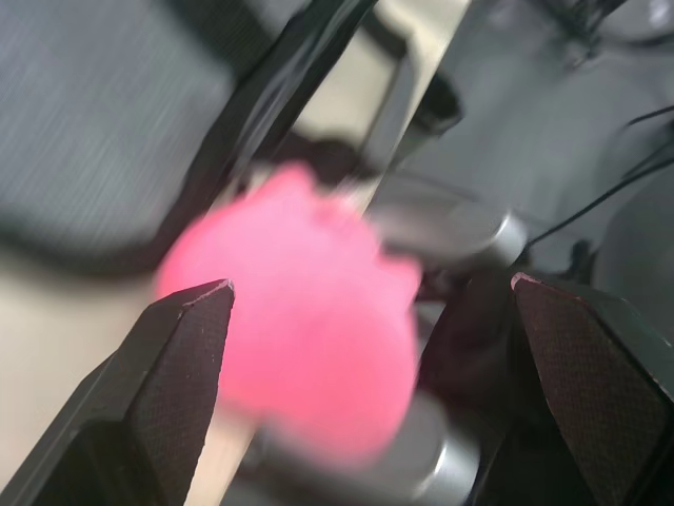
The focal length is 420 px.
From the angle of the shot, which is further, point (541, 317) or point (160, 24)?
point (160, 24)

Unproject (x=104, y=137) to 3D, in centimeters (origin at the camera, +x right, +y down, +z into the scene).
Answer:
(-8.2, -4.0, 14.4)

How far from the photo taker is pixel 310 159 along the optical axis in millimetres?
210

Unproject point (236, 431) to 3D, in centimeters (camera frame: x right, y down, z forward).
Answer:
(-3.5, 6.2, 14.3)

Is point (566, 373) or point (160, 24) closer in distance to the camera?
point (566, 373)

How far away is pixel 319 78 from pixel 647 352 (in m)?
0.209

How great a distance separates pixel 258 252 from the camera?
0.413ft

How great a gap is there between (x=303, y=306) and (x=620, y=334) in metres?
0.082

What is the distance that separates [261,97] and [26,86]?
84mm

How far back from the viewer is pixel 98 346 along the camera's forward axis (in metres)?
0.139

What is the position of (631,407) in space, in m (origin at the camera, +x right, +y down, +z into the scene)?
(0.044, 0.023, 0.061)

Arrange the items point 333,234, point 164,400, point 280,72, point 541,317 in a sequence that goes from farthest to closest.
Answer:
point 280,72, point 333,234, point 541,317, point 164,400

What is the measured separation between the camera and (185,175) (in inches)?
6.47

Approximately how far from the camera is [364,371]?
12.9 cm

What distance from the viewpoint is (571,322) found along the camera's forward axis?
77mm

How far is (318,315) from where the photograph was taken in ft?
0.415

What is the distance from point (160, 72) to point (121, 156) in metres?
0.036

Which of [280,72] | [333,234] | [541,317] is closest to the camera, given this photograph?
[541,317]

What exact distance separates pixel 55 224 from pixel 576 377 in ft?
0.522

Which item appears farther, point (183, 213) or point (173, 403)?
point (183, 213)

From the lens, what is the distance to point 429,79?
0.291 metres

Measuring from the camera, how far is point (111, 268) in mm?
149
